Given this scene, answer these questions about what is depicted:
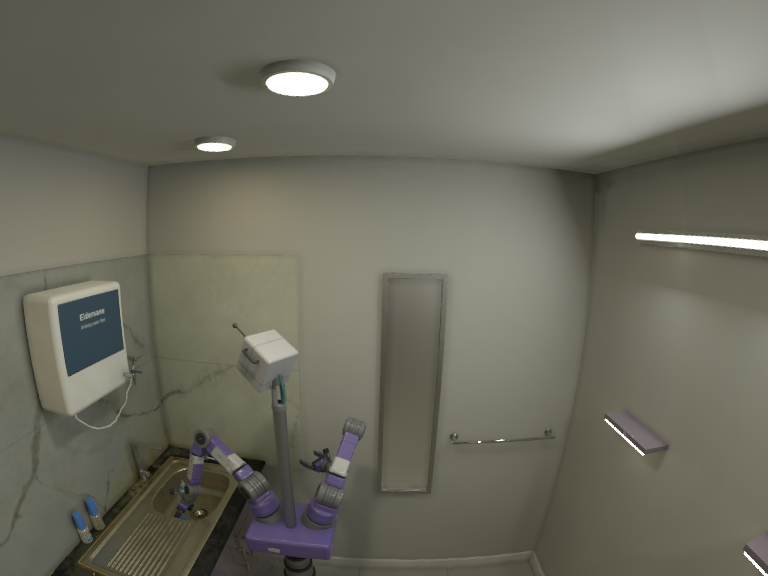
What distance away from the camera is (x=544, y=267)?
189.1 centimetres

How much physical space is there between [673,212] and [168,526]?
2565 millimetres

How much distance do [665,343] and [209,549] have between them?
2.08 meters

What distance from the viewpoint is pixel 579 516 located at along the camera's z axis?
5.567ft

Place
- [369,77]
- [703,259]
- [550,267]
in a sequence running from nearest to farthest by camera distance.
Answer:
[369,77] → [703,259] → [550,267]

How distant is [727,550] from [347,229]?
207.2 cm

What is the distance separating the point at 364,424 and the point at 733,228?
5.386 feet

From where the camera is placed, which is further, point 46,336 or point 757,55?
point 46,336

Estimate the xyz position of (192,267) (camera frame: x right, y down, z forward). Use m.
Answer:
(-1.022, -0.109, 1.898)

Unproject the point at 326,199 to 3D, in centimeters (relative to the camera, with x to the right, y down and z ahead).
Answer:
(-28.1, -43.3, 185.2)

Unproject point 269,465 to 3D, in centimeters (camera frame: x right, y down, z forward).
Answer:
(-68.0, 105.5, 207.4)

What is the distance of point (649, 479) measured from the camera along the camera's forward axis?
119.8cm

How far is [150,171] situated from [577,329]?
252.3 cm

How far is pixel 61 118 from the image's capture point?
32.73 inches

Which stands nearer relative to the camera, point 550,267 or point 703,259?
point 703,259

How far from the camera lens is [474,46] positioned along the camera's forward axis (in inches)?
25.00

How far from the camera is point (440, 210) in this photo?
1.85 metres

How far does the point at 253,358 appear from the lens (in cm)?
131.1

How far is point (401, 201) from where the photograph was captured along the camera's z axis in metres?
1.85

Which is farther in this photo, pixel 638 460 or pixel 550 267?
pixel 550 267

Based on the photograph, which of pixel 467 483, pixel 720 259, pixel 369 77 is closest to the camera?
pixel 369 77

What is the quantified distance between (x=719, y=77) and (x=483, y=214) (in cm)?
137.4

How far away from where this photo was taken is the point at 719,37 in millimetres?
373
